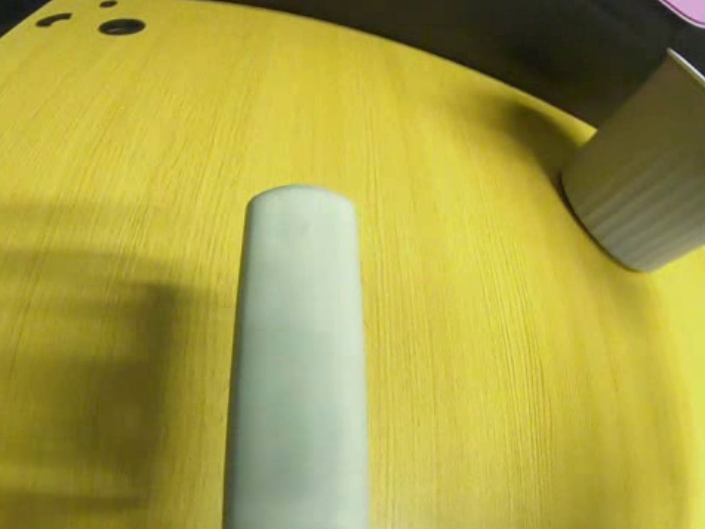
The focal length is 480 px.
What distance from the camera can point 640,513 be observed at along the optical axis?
338 millimetres

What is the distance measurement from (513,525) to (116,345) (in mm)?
313

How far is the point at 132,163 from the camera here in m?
0.345

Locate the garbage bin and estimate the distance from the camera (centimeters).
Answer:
(667,181), 41.0 centimeters

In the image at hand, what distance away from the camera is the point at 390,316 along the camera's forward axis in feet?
1.139

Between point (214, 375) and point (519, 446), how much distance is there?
23.6 centimetres

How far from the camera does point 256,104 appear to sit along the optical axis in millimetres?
438

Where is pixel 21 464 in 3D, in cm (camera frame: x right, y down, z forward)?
(-18.5, 12.0, 19.5)

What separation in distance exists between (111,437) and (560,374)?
14.15 inches

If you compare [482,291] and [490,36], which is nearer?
[482,291]

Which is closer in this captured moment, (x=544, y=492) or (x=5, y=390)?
(x=5, y=390)

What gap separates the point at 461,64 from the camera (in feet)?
2.134

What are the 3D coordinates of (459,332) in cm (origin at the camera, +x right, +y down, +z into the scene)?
(8.5, 5.8, 36.3)

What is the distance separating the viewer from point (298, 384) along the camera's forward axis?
0.112 meters

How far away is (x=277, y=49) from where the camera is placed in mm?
515

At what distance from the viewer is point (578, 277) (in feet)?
1.539

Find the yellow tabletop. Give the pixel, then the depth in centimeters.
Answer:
(9, 328), 23.8 centimeters

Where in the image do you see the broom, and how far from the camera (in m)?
(296, 403), 0.109 m

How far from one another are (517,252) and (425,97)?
0.841 feet

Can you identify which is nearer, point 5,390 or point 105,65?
point 5,390
